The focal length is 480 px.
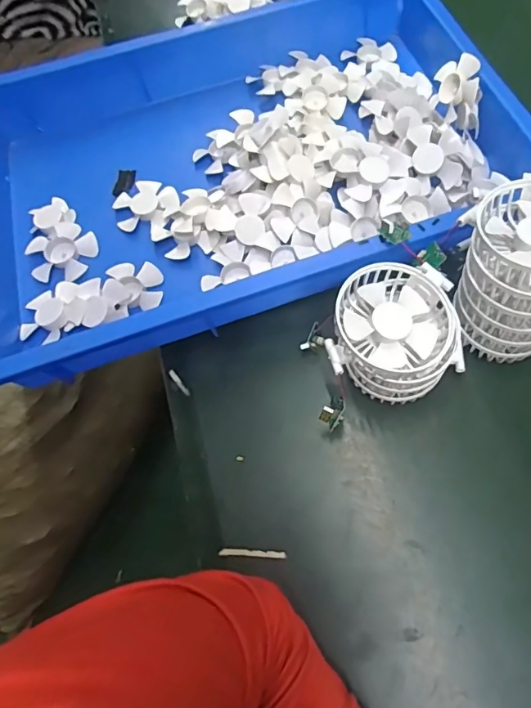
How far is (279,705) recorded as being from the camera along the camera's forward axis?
0.313 m

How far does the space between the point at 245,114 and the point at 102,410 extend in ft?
2.055

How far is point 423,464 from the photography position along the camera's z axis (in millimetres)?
417

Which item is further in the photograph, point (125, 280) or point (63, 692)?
point (125, 280)

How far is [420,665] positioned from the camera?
1.212 ft

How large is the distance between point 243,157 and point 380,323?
0.901 feet

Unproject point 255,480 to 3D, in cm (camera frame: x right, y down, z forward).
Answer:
(-0.6, 10.7, 43.6)

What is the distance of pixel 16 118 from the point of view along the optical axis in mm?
568

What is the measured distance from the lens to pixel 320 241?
47.0 centimetres

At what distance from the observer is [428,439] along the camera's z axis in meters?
0.423

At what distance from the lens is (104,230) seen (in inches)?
20.99

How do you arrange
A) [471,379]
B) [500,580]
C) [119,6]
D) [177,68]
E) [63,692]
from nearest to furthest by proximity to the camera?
[63,692]
[500,580]
[471,379]
[177,68]
[119,6]

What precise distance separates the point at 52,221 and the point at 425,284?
0.401 m

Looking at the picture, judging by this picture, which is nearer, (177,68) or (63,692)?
(63,692)

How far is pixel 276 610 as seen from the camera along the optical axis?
1.074 feet

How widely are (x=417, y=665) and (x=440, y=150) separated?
441 millimetres

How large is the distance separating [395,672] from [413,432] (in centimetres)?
17.4

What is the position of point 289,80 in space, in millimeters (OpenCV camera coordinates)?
(30, -335, 558)

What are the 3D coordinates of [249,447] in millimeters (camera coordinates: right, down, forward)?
(-11, 81, 444)

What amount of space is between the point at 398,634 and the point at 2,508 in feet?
2.509

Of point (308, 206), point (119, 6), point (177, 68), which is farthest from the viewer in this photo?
point (119, 6)

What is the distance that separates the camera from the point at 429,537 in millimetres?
400

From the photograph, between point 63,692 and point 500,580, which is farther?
point 500,580
